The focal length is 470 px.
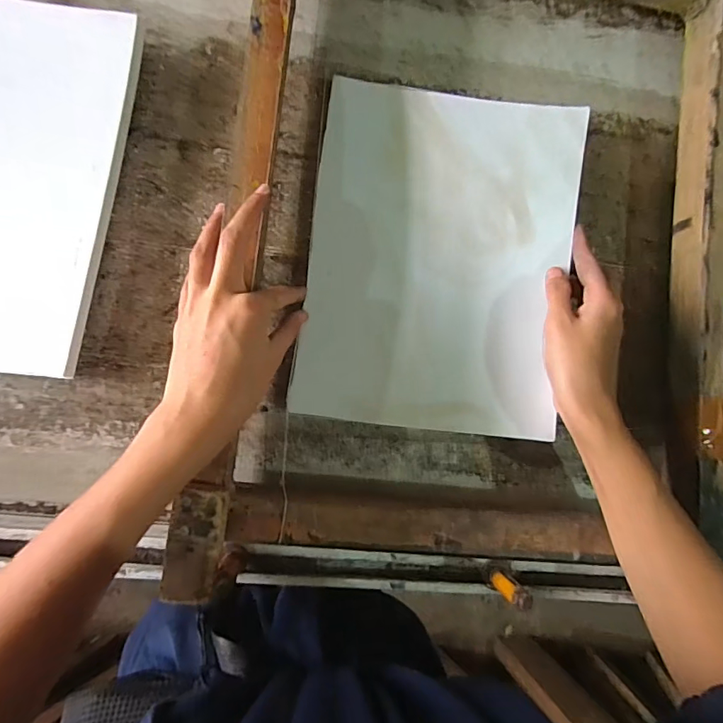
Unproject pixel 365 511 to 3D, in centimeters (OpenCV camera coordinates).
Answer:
(0.2, 10.2, 32.2)

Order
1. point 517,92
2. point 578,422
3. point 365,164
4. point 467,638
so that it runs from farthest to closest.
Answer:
1. point 467,638
2. point 517,92
3. point 365,164
4. point 578,422

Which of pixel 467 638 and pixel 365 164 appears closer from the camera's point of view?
pixel 365 164

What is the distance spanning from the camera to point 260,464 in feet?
1.18

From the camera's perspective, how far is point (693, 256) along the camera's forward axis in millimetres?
379

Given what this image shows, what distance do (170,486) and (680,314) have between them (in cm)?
41.0

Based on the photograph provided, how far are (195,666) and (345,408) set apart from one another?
8.97 inches

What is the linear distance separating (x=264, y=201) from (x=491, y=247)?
0.18 metres

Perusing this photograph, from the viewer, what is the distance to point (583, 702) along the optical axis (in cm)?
101.4

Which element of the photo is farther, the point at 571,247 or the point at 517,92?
the point at 517,92

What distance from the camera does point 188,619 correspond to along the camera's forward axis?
0.40 m

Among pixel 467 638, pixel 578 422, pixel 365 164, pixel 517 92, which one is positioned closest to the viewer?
pixel 578 422

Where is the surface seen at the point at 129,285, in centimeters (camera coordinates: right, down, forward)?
(-17.5, -5.8, 34.9)

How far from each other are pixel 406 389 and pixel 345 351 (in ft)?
0.18

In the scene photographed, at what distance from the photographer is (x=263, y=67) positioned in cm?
32.1

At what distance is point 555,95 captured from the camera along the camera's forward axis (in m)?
0.41

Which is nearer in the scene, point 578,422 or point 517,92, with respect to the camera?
point 578,422

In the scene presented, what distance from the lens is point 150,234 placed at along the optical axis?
351mm

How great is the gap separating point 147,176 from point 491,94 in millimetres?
297

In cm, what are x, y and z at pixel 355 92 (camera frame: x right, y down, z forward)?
(-0.5, -21.4, 36.1)

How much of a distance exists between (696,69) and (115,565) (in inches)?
22.96

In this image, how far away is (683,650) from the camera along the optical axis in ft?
1.00

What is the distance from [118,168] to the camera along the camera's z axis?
34.0 cm
